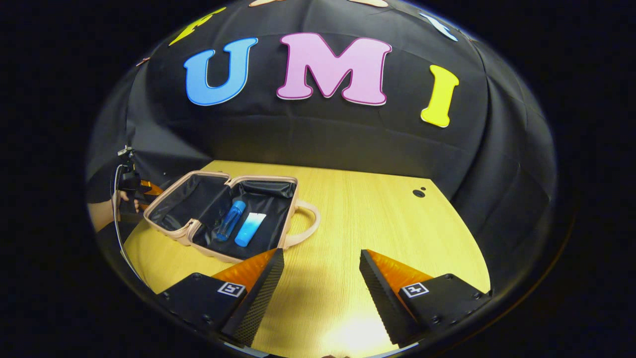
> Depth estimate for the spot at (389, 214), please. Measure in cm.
about 46.4 centimeters
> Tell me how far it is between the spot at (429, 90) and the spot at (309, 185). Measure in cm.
about 63.0 centimeters
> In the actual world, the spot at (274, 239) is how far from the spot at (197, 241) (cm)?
about 21.1 centimeters
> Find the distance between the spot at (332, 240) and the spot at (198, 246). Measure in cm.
about 32.7 centimeters
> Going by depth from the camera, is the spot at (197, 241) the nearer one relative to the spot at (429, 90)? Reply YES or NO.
YES
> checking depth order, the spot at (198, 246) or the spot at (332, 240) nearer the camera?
the spot at (198, 246)
